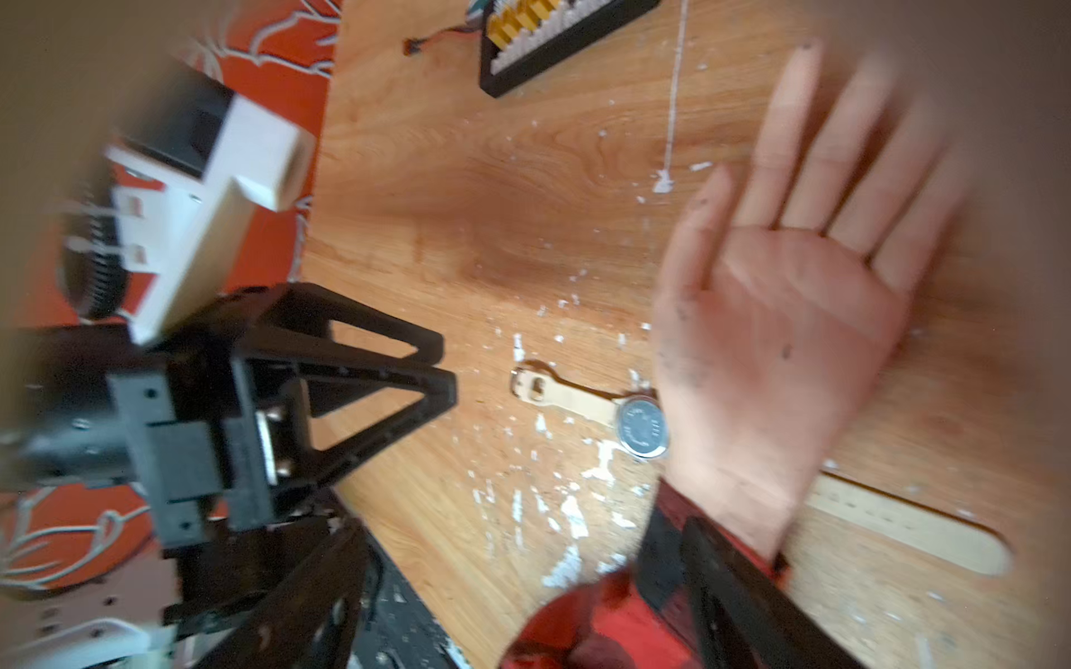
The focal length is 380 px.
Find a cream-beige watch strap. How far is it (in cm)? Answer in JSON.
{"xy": [935, 533], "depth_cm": 13.8}
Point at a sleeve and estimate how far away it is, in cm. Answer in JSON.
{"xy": [619, 623], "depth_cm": 15.8}
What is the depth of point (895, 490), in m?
0.145
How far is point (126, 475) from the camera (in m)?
0.136
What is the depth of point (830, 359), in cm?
14.1
